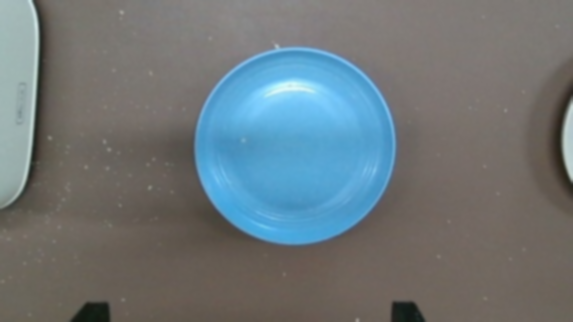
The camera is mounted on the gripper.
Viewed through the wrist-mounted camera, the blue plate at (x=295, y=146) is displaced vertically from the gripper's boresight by 0.8 in up.
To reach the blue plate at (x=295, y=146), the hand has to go right.
